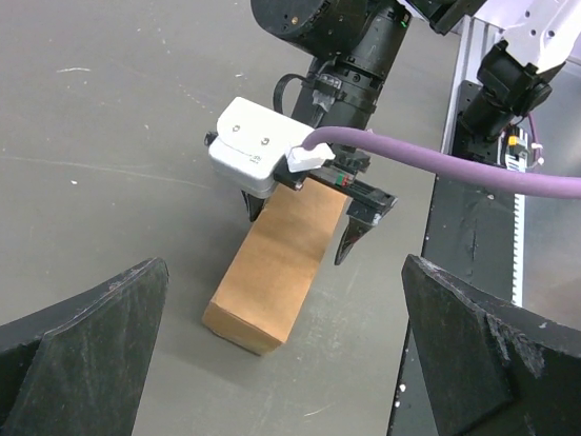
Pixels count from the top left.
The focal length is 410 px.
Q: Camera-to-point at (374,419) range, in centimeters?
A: 39.5
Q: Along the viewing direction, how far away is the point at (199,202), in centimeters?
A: 47.3
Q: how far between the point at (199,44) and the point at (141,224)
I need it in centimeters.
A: 31.4
